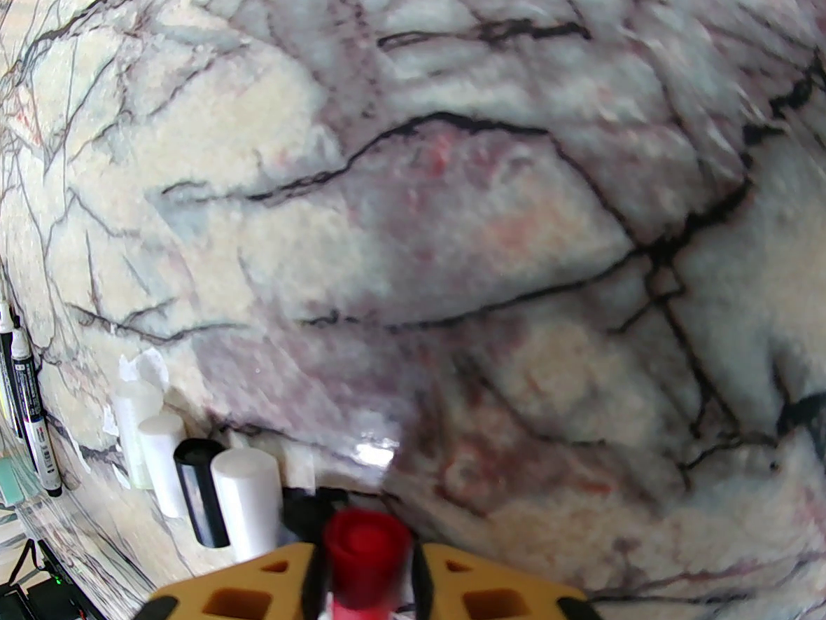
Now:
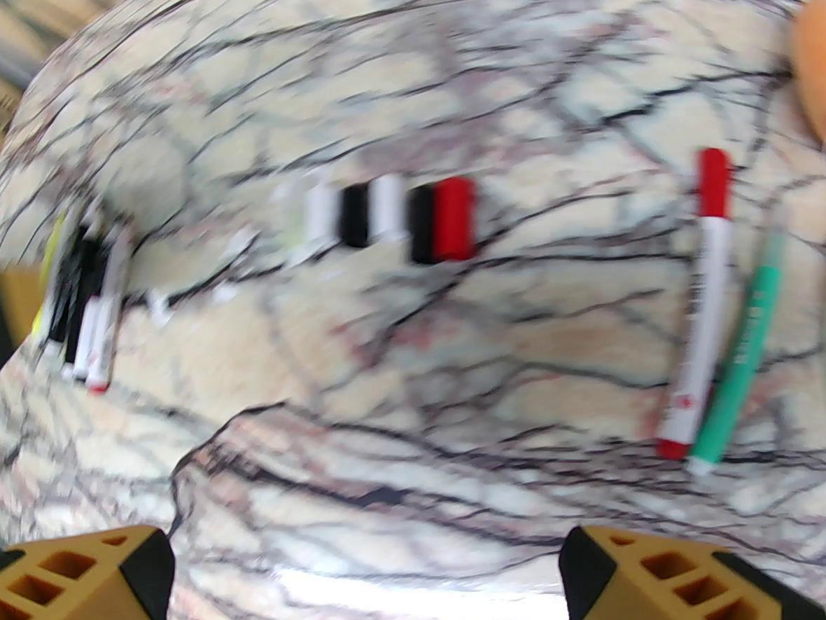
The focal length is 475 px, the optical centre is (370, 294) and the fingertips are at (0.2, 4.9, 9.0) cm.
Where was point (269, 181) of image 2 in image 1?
[112, 342]
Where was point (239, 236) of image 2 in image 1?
[107, 414]
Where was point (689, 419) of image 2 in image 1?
out of view
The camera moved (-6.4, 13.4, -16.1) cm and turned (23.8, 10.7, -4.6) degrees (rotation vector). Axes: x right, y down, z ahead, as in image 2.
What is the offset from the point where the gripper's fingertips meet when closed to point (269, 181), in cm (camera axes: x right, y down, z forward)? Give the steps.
Same point in image 1: (112, 342)
Lens distortion: small
Corrected for the turn = (112, 342) rotated by (-23.8, -10.7, 4.6) degrees = (-83, 556)
Shift in y = 556 - 181 = 375 px
Pixels from centre = 556 - 294 = 262 px
Depth = (focal length * move down - pixels from centre * move ahead) / shift = (475 * 13.4 - 262 * (-16.1)) / 375 = (6365 - (-4218.2)) / 375 = 10583.2 / 375 = 28.2 cm
Right of the camera ~ -6.3 cm
Down from the camera ~ -7.0 cm
Offset = (right, down, depth) - fingertips = (-6.3, -7.0, 28.2) - (0.2, 4.9, 9.0) = (-6.5, -11.9, 19.2) cm
If I closed now, would that point be between the fingertips? no
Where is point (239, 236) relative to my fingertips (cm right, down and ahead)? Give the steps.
Same point in image 1: (107, 414)
Lens distortion: small
Corrected for the turn = (107, 414) rotated by (-23.8, -10.7, 4.6) degrees = (-135, 672)
Shift in y = 672 - 236 = 436 px
Pixels from centre = 672 - 294 = 378 px
Depth = (focal length * move down - pixels from centre * move ahead) / shift = (475 * 13.4 - 378 * (-16.1)) / 436 = (6365 - (-6085.8)) / 436 = 12450.8 / 436 = 28.6 cm
Right of the camera ~ -8.3 cm
Down from the camera ~ -3.6 cm
Offset = (right, down, depth) - fingertips = (-8.3, -3.6, 28.6) - (0.2, 4.9, 9.0) = (-8.5, -8.5, 19.6) cm
If I closed now, would that point be between the fingertips? no
